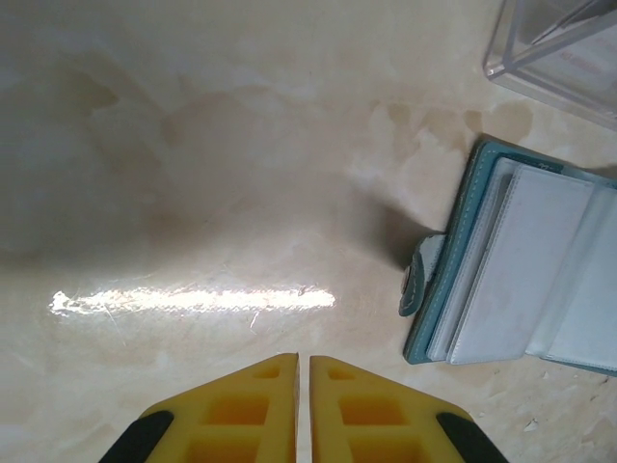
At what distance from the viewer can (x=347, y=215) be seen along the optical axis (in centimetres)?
13.9

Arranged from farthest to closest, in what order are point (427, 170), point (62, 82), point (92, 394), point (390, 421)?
point (427, 170) > point (92, 394) > point (62, 82) > point (390, 421)

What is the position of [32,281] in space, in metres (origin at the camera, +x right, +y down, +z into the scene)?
(-0.074, 0.013, 0.103)

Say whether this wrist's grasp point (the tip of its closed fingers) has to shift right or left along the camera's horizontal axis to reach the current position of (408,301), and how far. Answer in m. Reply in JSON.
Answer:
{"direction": "right", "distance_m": 0.045}

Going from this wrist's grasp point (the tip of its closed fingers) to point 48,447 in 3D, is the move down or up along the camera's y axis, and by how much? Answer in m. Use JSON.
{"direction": "down", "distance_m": 0.034}

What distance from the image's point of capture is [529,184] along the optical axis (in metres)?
0.159

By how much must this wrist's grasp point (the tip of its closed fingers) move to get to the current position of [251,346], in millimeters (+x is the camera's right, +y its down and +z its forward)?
(-20, 7, 47)

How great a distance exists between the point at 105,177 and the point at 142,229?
0.018 meters

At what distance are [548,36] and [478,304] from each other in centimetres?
11.4

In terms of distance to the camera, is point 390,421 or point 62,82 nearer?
point 390,421

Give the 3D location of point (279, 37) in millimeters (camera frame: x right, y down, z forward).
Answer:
(-7, -57, 109)

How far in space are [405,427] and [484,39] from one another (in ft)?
0.453

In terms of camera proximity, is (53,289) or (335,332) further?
(335,332)

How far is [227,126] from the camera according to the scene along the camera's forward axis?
11.1cm

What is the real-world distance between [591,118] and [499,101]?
0.063 meters

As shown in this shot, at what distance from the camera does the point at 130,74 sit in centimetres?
9.7

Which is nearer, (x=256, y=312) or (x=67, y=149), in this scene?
(x=67, y=149)

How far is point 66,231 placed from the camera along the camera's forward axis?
103mm

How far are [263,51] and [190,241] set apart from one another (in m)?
0.060

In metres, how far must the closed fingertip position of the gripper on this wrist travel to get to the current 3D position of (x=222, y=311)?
0.047

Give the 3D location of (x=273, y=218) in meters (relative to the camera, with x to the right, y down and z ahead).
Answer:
(-0.010, -0.005, 0.127)

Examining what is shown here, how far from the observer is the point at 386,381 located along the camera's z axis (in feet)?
0.251

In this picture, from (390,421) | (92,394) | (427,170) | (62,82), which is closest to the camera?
(390,421)

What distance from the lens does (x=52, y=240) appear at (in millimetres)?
102

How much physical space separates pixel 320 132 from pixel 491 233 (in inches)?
3.52

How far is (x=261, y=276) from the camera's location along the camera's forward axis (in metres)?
0.133

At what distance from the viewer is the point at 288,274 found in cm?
13.7
